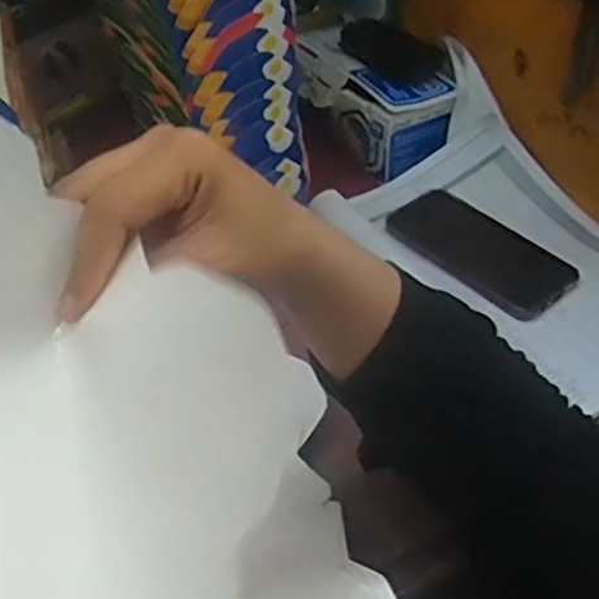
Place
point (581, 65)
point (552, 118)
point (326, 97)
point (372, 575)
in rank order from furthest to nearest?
point (326, 97)
point (552, 118)
point (581, 65)
point (372, 575)

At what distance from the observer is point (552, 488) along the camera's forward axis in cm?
48.6

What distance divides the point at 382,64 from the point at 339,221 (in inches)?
7.68

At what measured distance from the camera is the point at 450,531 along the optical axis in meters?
0.502

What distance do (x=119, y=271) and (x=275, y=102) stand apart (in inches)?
11.40

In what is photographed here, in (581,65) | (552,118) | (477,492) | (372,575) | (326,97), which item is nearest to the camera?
(372,575)

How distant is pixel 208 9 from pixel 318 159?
355 mm

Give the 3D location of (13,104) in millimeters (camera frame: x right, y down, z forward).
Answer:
(-203, -139, 516)

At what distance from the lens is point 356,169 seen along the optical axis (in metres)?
0.767

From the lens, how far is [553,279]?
634 mm

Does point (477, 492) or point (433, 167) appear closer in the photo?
point (477, 492)

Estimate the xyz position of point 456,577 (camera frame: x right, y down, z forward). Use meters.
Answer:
(0.101, 0.179, 0.503)

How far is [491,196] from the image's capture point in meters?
0.698

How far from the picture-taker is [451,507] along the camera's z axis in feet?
1.642

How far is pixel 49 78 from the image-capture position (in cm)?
74.5

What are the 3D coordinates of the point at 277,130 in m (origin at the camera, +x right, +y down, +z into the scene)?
(-0.017, -0.130, 0.566)

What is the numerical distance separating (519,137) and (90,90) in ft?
1.446

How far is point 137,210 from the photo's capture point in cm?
29.3

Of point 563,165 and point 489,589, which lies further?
point 563,165

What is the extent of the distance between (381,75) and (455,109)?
3.21 inches

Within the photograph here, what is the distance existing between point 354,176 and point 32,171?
53.2cm

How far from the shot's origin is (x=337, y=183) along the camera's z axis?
795mm

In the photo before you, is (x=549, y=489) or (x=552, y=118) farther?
(x=552, y=118)
